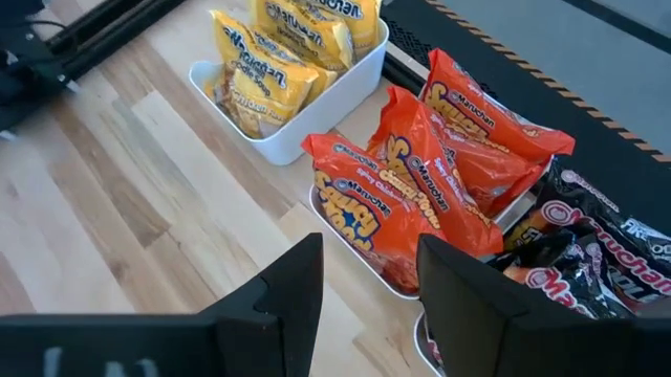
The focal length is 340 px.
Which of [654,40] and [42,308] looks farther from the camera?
[654,40]

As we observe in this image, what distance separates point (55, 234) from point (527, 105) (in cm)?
147.2

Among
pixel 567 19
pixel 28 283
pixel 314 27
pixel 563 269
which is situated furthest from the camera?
pixel 567 19

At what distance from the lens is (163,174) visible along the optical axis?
0.42 metres

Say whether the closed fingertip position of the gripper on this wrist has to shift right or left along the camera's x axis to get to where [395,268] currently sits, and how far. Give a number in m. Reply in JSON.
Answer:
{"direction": "right", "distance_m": 0.034}

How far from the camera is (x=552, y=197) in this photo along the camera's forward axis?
272 millimetres

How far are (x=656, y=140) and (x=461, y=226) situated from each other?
58.70 inches

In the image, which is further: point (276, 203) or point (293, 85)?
point (276, 203)

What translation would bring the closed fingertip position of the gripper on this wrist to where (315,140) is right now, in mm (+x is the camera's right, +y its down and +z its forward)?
(-28, -55, 140)

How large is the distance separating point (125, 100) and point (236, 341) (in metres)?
0.54

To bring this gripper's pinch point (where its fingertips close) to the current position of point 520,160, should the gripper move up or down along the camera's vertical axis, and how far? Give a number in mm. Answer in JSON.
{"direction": "up", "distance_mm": 42}

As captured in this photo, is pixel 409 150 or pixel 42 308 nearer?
pixel 409 150

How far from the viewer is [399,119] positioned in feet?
0.88

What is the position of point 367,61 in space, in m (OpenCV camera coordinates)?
(0.030, -0.137, 0.360)

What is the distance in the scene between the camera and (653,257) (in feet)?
0.77

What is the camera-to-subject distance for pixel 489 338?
6.3 centimetres

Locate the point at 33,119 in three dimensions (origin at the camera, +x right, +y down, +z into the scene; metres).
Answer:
(-0.432, -0.099, 0.472)

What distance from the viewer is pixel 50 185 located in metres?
0.43

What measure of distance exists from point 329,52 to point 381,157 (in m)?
0.14

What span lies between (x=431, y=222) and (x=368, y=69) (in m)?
0.22

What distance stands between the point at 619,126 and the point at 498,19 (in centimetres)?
67.6

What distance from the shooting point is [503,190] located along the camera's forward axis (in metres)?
0.28

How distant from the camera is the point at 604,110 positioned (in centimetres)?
131.3

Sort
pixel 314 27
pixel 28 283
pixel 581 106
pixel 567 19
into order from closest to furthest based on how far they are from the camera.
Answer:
pixel 314 27
pixel 28 283
pixel 581 106
pixel 567 19

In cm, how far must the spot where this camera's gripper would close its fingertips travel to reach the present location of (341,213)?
16.6

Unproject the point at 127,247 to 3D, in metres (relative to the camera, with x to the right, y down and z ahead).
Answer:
(-0.248, 0.068, 0.393)

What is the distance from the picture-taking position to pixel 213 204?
0.40 meters
